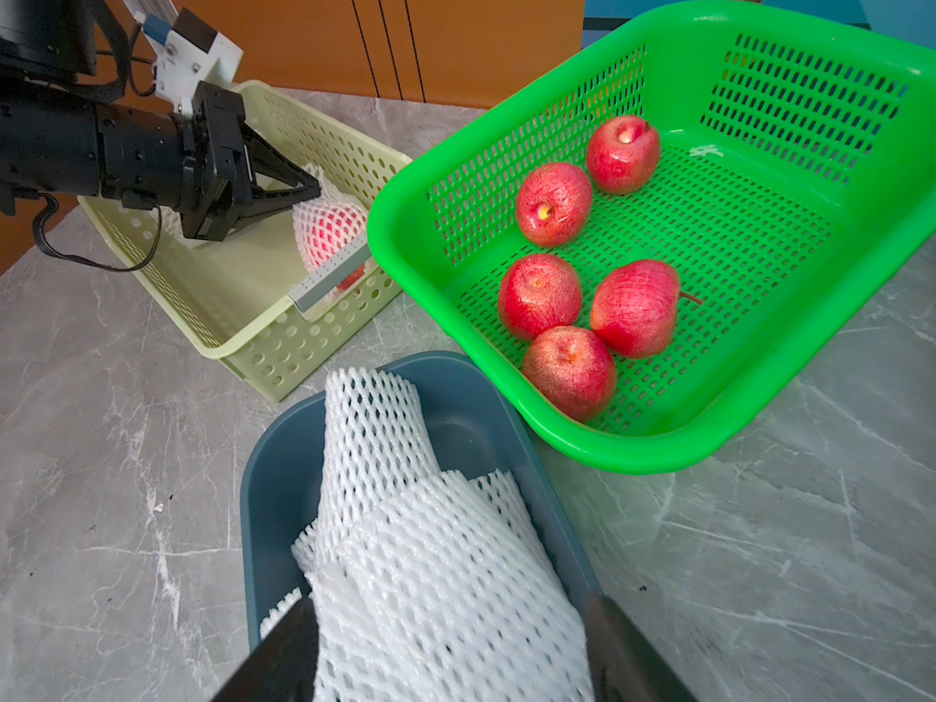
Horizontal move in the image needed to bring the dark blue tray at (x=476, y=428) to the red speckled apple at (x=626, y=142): right.
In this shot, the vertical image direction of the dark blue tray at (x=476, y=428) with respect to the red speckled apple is down.
